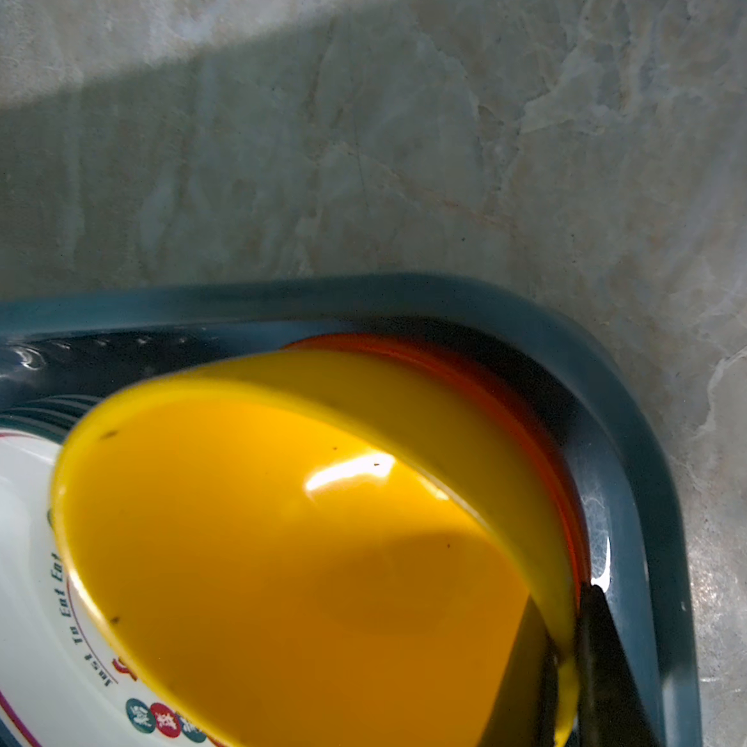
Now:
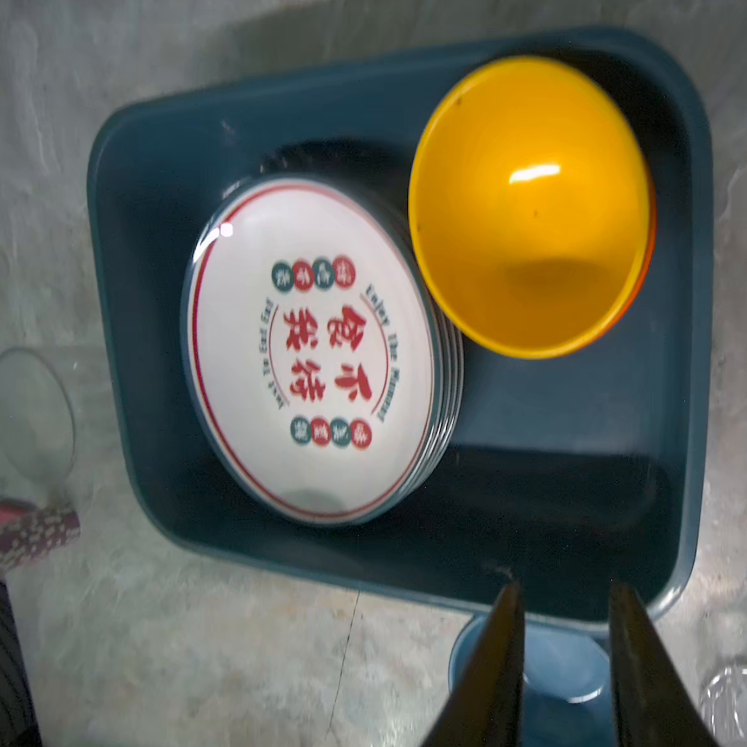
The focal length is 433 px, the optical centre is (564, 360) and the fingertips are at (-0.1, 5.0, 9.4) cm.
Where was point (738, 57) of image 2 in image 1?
[711, 186]
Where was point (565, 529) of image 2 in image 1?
out of view
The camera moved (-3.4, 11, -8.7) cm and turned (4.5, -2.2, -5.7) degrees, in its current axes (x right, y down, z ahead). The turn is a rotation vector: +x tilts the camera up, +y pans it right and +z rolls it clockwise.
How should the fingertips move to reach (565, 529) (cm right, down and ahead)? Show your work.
Match in image 1: out of view, so can't triangulate
Depth ≈ 26.5 cm
Right of the camera ≈ 0.0 cm
Down from the camera ≈ 9.7 cm
Offset = (right, down, depth) - fingertips = (0.0, 9.7, 26.5) - (-0.1, 5.0, 9.4) = (0.1, 4.7, 17.1) cm
Between the fingers? no
